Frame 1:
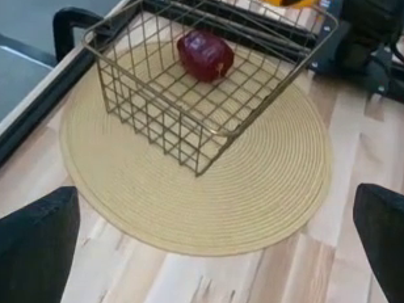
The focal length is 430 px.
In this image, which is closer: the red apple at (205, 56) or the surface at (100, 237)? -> surface at (100, 237)
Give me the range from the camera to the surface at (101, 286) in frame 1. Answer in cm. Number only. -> 44.3
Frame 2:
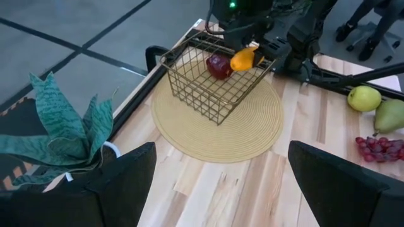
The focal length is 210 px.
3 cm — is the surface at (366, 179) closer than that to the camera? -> No.
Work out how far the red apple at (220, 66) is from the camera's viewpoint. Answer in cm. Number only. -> 60.1
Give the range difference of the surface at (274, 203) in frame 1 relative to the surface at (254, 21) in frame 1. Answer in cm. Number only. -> -20.2
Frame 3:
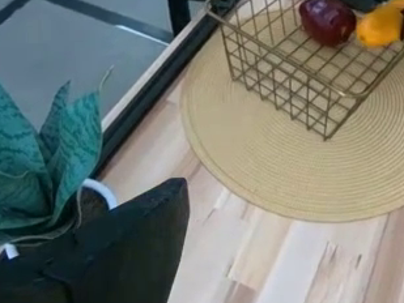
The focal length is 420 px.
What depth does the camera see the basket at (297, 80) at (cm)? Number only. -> 52.6
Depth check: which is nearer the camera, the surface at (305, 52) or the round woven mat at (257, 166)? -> round woven mat at (257, 166)
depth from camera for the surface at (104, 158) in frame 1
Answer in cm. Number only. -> 53.7
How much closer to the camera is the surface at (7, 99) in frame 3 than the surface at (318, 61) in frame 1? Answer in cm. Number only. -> 37.1
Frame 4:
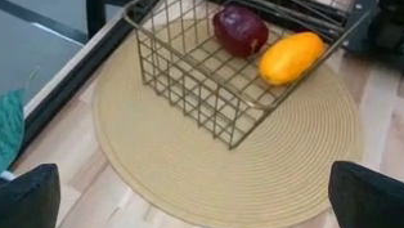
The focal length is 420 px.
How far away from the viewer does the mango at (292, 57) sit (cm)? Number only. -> 59.8
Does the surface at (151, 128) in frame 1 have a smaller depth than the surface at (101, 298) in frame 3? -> No.
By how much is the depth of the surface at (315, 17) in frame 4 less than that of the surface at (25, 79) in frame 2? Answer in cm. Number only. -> 105.6
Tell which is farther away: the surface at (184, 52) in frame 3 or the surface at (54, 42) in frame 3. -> surface at (54, 42) in frame 3
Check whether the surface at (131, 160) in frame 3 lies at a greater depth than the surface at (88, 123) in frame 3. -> Yes.
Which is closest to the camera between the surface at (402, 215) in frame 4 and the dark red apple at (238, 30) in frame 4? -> surface at (402, 215) in frame 4
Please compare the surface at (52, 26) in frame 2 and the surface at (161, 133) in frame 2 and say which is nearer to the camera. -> surface at (161, 133) in frame 2
